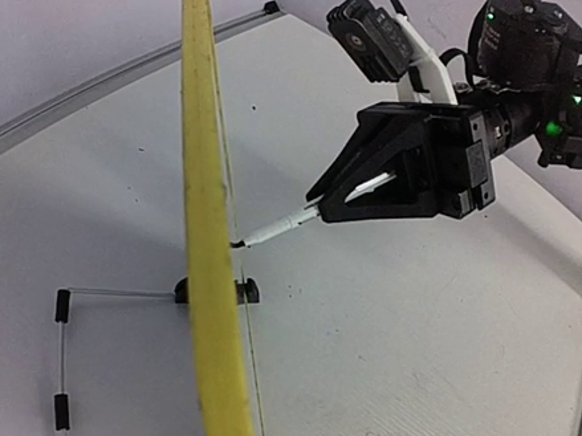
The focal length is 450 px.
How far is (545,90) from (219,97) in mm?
405

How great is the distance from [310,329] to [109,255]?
0.646 feet

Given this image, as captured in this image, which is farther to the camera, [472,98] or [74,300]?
[74,300]

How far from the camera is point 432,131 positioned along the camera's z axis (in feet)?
0.89

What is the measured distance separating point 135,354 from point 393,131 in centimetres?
25.8

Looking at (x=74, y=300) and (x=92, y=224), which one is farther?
(x=92, y=224)

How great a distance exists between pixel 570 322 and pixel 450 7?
1.731ft

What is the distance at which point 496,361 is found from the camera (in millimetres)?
448

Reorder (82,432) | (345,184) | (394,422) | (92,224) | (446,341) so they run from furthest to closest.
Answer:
1. (446,341)
2. (92,224)
3. (394,422)
4. (82,432)
5. (345,184)

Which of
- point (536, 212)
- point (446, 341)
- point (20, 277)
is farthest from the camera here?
point (536, 212)

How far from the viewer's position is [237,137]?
0.54 metres

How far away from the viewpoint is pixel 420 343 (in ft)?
1.42

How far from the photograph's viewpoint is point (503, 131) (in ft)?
0.98

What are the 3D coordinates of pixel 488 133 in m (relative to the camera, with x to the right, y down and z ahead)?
(0.138, -0.059, 0.292)

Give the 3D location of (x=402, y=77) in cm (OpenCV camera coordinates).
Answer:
(7.5, -9.4, 28.8)

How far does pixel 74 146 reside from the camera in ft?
1.48

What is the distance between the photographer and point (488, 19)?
0.27 m

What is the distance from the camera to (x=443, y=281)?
494mm

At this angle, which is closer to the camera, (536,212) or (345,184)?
(345,184)

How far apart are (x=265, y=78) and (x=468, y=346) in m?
0.45

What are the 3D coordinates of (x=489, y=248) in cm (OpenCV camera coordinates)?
(26.4, 3.9, 55.8)

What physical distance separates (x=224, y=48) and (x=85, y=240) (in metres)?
0.40

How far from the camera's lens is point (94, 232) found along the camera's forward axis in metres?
0.40
